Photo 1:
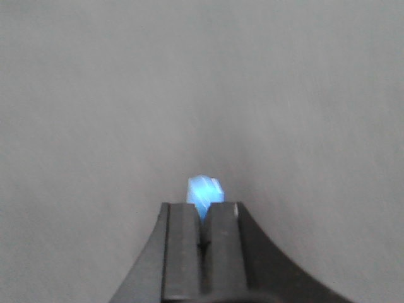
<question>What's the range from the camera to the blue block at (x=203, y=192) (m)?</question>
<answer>0.14 meters</answer>
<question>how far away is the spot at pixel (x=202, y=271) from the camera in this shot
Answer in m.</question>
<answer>0.09 meters</answer>
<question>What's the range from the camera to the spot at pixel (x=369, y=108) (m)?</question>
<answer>0.39 meters</answer>
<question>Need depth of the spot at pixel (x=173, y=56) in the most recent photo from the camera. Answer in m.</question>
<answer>0.45 meters</answer>
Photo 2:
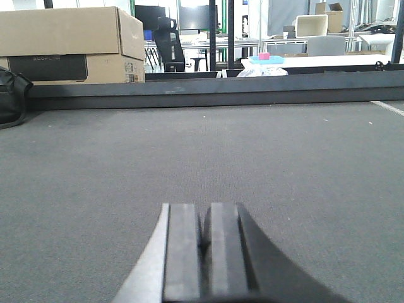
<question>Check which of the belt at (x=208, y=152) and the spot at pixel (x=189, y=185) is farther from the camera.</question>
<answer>the belt at (x=208, y=152)</answer>
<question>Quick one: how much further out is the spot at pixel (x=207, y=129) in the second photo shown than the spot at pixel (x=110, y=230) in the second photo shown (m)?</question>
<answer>0.34 meters</answer>
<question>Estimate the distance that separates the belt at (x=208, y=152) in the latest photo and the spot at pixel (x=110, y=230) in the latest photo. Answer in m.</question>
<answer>0.26 meters</answer>
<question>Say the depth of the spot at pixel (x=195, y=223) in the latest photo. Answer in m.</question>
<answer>0.10 meters</answer>
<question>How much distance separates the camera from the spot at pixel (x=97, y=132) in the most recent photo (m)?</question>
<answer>0.74 meters</answer>
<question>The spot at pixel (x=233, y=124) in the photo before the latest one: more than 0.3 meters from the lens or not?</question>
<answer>yep</answer>
